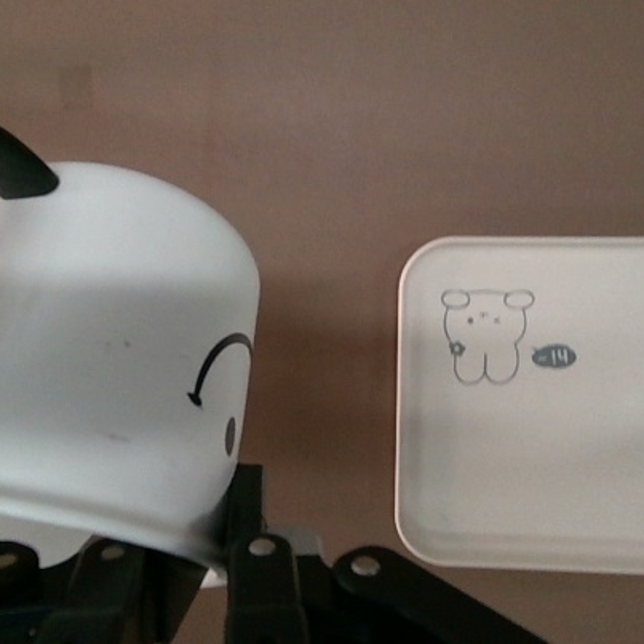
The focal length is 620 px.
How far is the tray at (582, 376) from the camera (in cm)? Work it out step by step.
Physical span ≈ 21.9 cm
Edges: (580, 238), (580, 569)
Span in pixels = 569 − 238 = 331 px
Depth = focal length × physical span ÷ span in pixels = 620 × 21.9 ÷ 331 = 41.0 cm
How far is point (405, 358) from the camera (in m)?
0.409
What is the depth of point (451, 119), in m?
0.399
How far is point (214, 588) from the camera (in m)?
0.434
